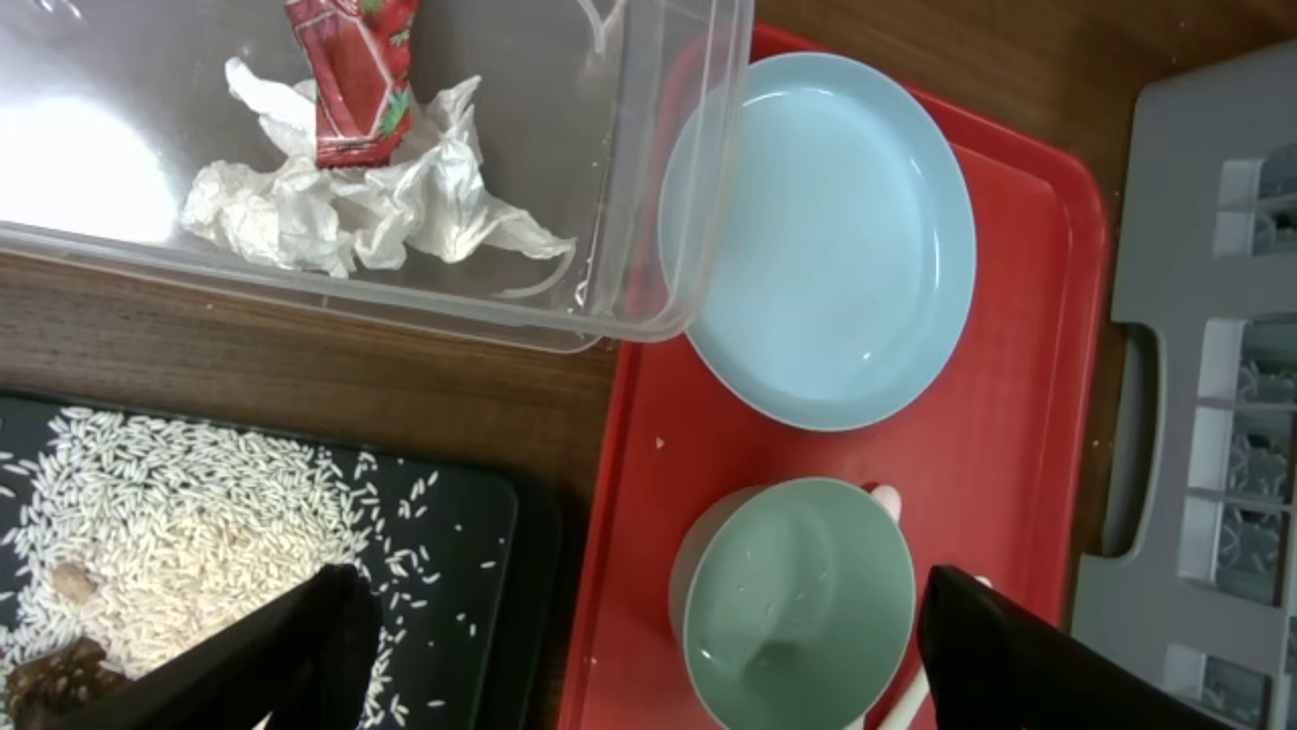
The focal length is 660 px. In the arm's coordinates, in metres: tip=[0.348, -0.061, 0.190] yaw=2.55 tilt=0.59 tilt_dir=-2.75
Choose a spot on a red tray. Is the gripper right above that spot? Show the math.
Red tray: pixel (975, 453)
Where the gripper would land: (484, 455)
Error right in the picture ≈ 0.280 m
Error up in the picture ≈ -0.007 m
Picture right, in the arm's axes = (cos(yaw), sin(yaw)) = (cos(2.55), sin(2.55)) = (-0.830, 0.558)
Picture up, in the arm's axes = (-sin(yaw), cos(yaw)) = (-0.558, -0.830)
Move = error right × picture right + error up × picture up = 0.280 × (-0.830, 0.558) + (-0.007) × (-0.558, -0.830) = (-0.228, 0.162) m
Target = tip + move = (0.348, -0.061) + (-0.228, 0.162) = (0.120, 0.101) m
Distance to move = √((-0.228)² + 0.162²) = 0.280 m
Lined up (within 0.02 m)? 0.280 ≥ 0.02, so no
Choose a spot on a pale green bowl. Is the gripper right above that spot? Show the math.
Pale green bowl: pixel (795, 617)
Where the gripper would land: (484, 455)
Error right in the picture ≈ 0.155 m
Error up in the picture ≈ -0.087 m
Picture right, in the arm's axes = (cos(yaw), sin(yaw)) = (cos(2.55), sin(2.55)) = (-0.830, 0.558)
Picture up, in the arm's axes = (-sin(yaw), cos(yaw)) = (-0.558, -0.830)
Move = error right × picture right + error up × picture up = 0.155 × (-0.830, 0.558) + (-0.087) × (-0.558, -0.830) = (-0.080, 0.159) m
Target = tip + move = (0.348, -0.061) + (-0.080, 0.159) = (0.268, 0.098) m
Distance to move = √((-0.080)² + 0.159²) = 0.178 m
Lined up (within 0.02 m)? 0.178 ≥ 0.02, so no
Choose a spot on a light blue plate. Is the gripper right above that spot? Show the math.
Light blue plate: pixel (825, 331)
Where the gripper would land: (484, 455)
Error right in the picture ≈ 0.172 m
Error up in the picture ≈ 0.060 m
Picture right, in the arm's axes = (cos(yaw), sin(yaw)) = (cos(2.55), sin(2.55)) = (-0.830, 0.558)
Picture up, in the arm's axes = (-sin(yaw), cos(yaw)) = (-0.558, -0.830)
Move = error right × picture right + error up × picture up = 0.172 × (-0.830, 0.558) + 0.060 × (-0.558, -0.830) = (-0.176, 0.046) m
Target = tip + move = (0.348, -0.061) + (-0.176, 0.046) = (0.172, -0.015) m
Distance to move = √((-0.176)² + 0.046²) = 0.182 m
Lined up (within 0.02 m)? 0.182 ≥ 0.02, so no
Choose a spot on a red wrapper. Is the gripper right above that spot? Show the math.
Red wrapper: pixel (353, 31)
Where the gripper would land: (484, 455)
Error right in the picture ≈ -0.052 m
Error up in the picture ≈ 0.153 m
Picture right, in the arm's axes = (cos(yaw), sin(yaw)) = (cos(2.55), sin(2.55)) = (-0.830, 0.558)
Picture up, in the arm's axes = (-sin(yaw), cos(yaw)) = (-0.558, -0.830)
Move = error right × picture right + error up × picture up = -0.052 × (-0.830, 0.558) + 0.153 × (-0.558, -0.830) = (-0.042, -0.156) m
Target = tip + move = (0.348, -0.061) + (-0.042, -0.156) = (0.306, -0.217) m
Distance to move = √((-0.042)² + (-0.156)²) = 0.162 m
Lined up (within 0.02 m)? 0.162 ≥ 0.02, so no
